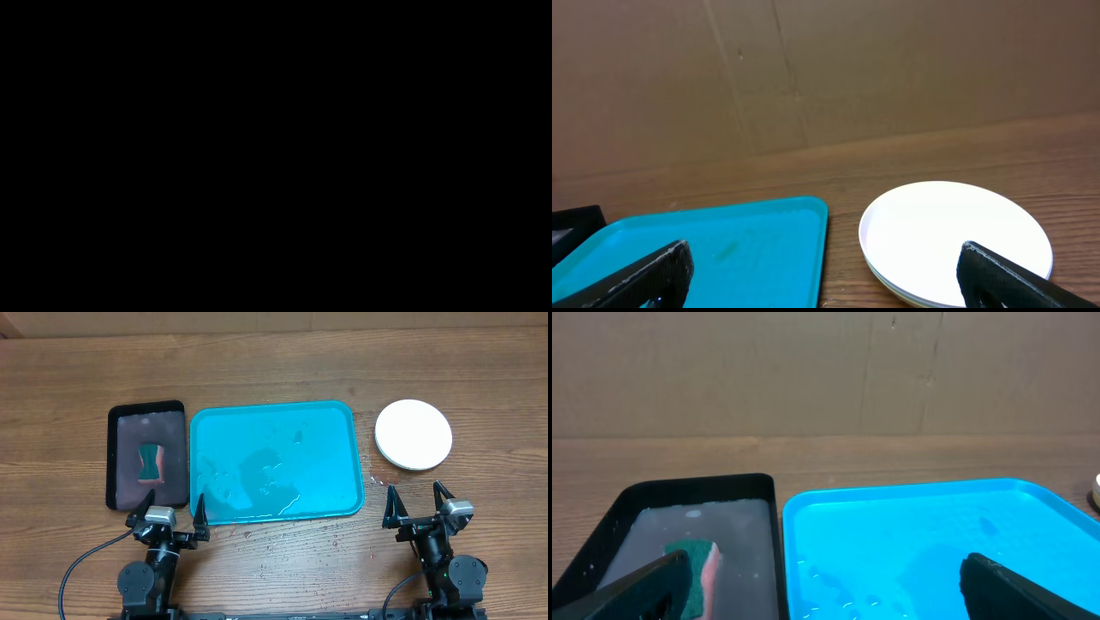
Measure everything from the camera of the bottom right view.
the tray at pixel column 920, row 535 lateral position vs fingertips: right by 12 centimetres
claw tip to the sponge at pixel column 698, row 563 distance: 22 centimetres
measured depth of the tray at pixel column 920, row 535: 35 centimetres
